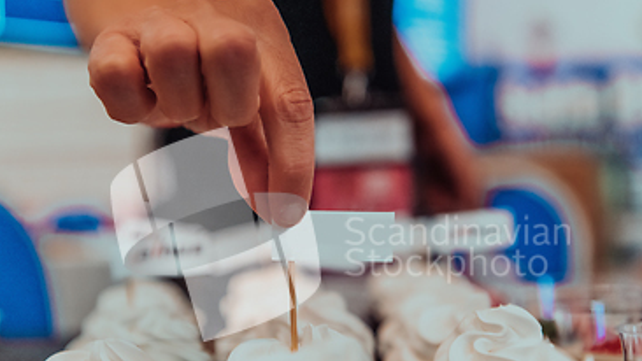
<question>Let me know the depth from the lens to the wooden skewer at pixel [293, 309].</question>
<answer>approx. 43.1 cm</answer>
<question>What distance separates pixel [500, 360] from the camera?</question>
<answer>approx. 41.0 cm</answer>
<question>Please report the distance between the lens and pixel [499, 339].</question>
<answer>approx. 42.2 cm</answer>
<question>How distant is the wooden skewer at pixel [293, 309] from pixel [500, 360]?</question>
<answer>approx. 8.2 cm</answer>
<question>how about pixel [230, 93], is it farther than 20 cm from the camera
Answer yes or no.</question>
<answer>yes</answer>
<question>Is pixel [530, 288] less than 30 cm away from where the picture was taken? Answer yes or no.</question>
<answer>no</answer>
